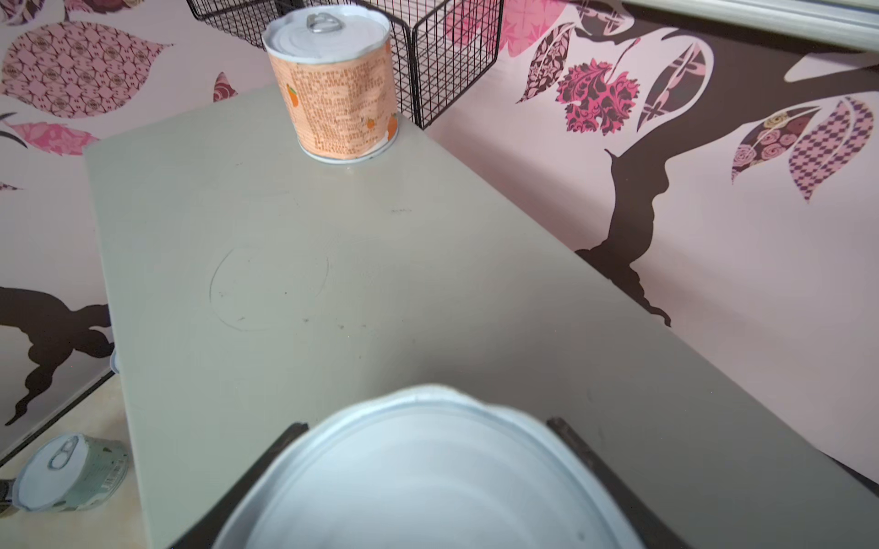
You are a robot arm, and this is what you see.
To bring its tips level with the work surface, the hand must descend 3 cm.
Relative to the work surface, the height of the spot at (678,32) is 2 cm.
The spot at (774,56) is 2 cm above the work surface.
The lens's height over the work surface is 14 cm.
